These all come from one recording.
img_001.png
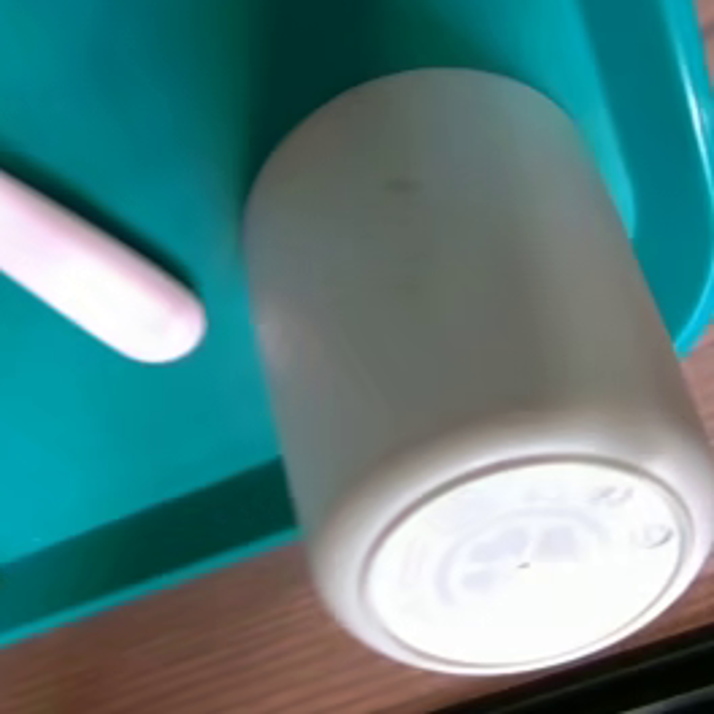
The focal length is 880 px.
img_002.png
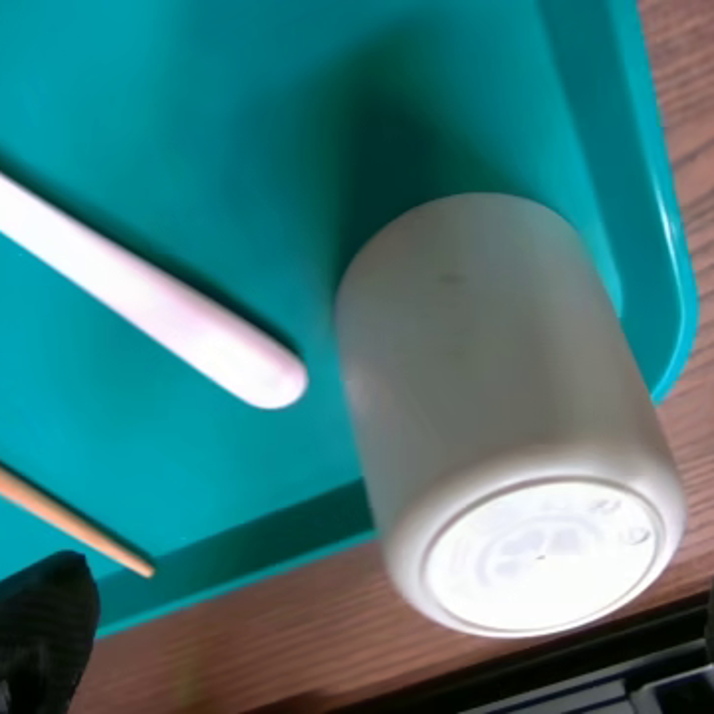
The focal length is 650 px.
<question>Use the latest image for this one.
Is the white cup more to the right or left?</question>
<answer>Right</answer>
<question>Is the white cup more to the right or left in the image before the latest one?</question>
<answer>Right</answer>
